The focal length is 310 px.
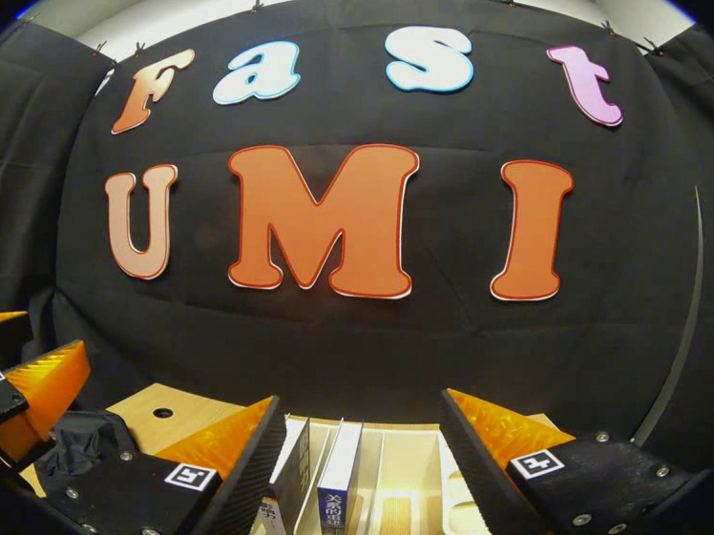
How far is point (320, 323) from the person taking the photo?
1.920ft

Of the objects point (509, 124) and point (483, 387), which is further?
point (483, 387)

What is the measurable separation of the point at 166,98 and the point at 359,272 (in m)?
0.700

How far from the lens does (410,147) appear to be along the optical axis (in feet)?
1.621

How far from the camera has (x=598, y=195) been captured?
46.7 cm

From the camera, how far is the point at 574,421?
585 millimetres

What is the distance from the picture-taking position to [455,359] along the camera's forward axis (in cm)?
57.7

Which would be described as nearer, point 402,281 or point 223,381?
point 402,281

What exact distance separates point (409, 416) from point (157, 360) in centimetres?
69.1

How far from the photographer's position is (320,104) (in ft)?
1.677

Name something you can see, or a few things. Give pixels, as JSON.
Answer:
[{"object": "white rack", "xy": [404, 523]}]

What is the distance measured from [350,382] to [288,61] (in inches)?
32.33

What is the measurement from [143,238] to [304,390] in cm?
55.4

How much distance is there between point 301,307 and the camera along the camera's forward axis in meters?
0.580

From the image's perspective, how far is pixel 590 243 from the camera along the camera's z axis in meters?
0.488

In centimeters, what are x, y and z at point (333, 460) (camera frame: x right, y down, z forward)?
(-2.3, 23.6, 26.8)

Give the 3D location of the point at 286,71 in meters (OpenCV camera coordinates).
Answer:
(-0.149, -0.482, 0.520)

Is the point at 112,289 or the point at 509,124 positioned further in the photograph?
the point at 112,289
